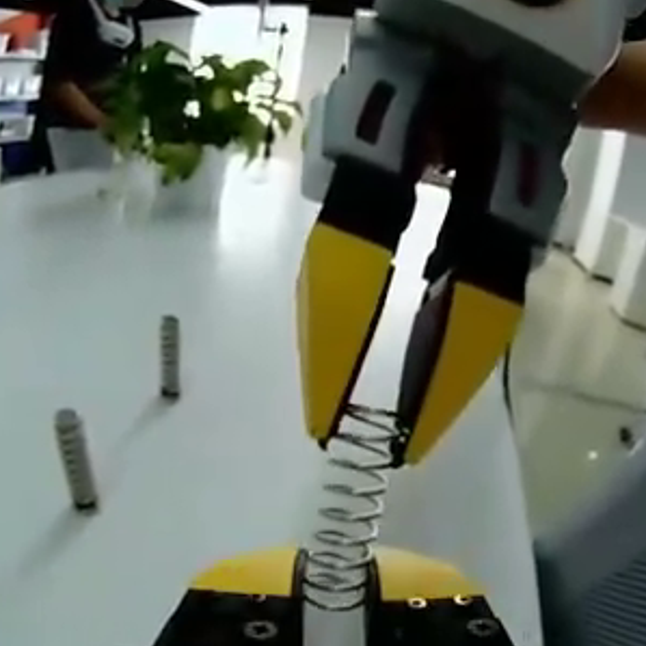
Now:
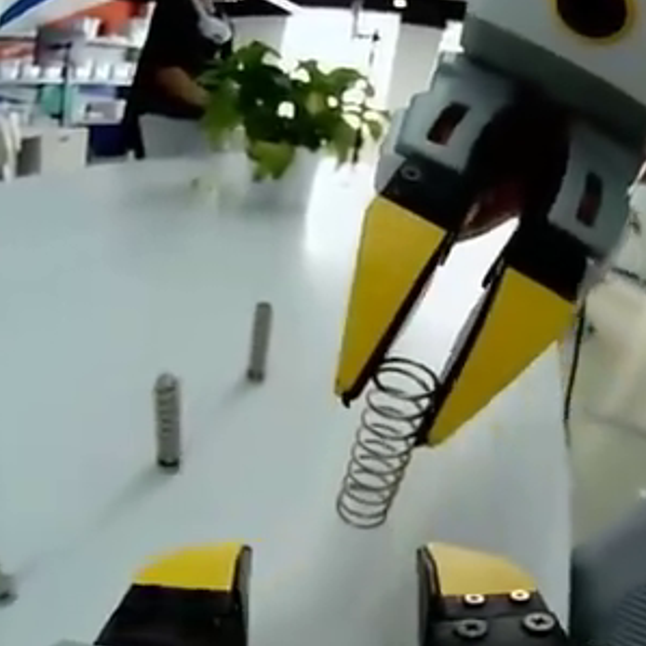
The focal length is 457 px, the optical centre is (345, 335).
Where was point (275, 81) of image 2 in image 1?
[179, 79]
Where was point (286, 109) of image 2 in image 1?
[191, 107]
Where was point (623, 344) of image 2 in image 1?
[553, 311]
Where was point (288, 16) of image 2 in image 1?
[196, 16]
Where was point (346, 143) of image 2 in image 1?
[256, 138]
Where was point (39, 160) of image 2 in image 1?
out of view
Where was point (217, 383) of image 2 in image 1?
[128, 408]
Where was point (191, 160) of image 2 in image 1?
[99, 171]
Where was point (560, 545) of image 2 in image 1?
[520, 539]
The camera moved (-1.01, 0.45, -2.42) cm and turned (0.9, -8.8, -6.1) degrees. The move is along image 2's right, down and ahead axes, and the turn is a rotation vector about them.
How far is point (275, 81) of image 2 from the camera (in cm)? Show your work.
Match in image 1: (179, 79)
Lens distortion: too large to triangulate
Depth ≈ 75.0 cm
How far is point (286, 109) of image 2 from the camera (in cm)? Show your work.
Match in image 1: (191, 107)
Lens distortion: too large to triangulate
Depth ≈ 76.3 cm
